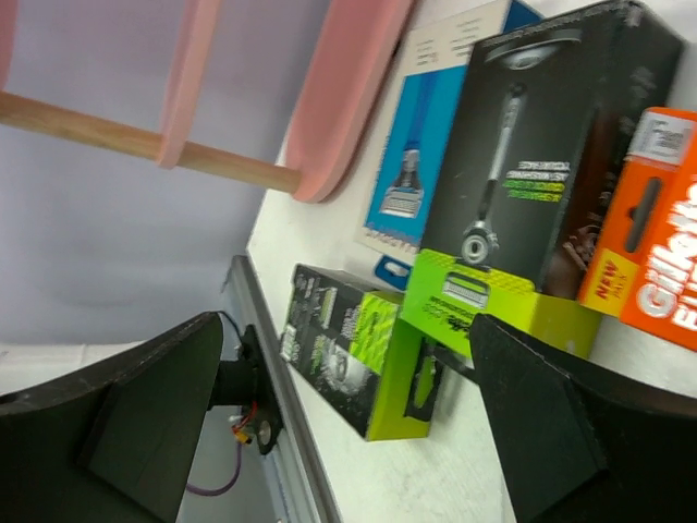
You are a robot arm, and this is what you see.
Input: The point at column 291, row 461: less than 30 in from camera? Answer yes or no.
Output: Yes
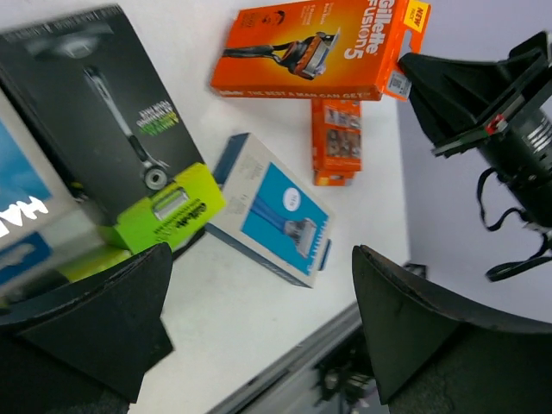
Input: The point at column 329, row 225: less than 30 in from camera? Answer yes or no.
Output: Yes
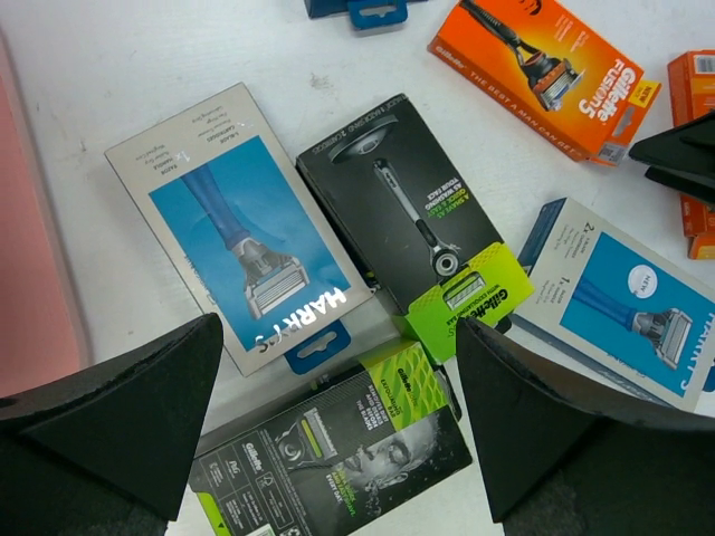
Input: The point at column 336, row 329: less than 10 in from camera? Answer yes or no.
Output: No
